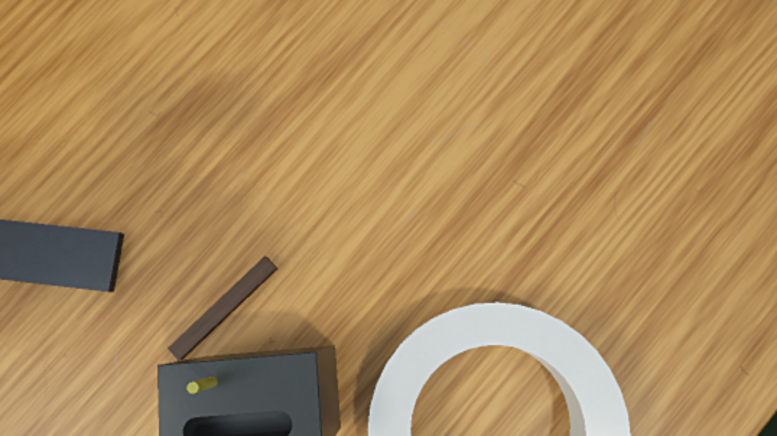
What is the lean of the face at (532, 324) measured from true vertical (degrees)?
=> 90
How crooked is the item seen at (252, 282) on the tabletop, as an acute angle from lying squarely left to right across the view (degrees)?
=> 44
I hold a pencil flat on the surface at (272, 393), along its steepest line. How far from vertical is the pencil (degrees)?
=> 90
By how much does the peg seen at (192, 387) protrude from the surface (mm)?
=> 19
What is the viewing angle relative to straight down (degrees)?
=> 11
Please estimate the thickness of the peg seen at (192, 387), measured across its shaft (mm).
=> 4
